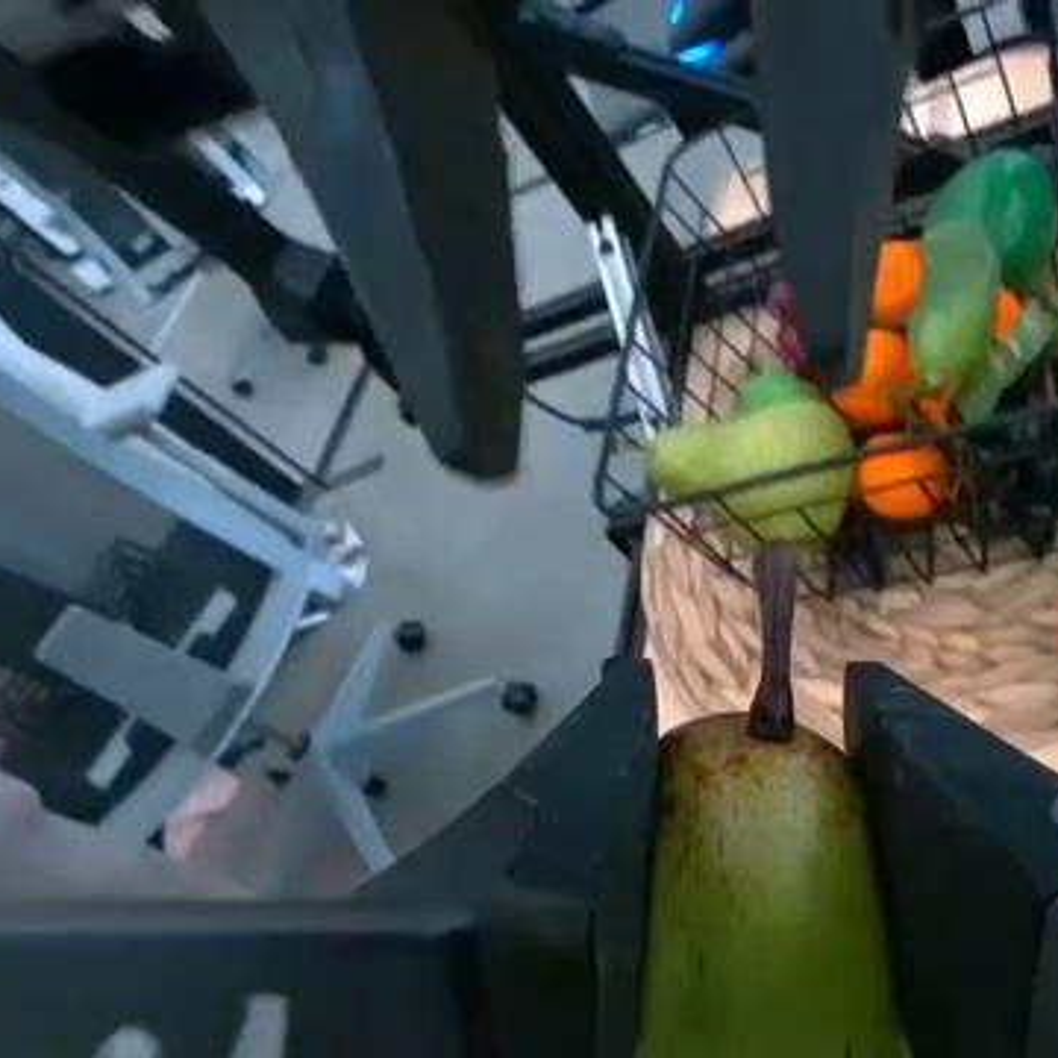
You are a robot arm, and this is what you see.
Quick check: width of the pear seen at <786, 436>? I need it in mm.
53 millimetres
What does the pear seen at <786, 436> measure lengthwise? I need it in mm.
86 millimetres
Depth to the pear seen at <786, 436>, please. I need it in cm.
41.1 centimetres
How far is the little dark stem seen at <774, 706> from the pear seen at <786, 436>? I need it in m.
0.318 metres
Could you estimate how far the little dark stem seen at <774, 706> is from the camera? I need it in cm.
10.2 centimetres
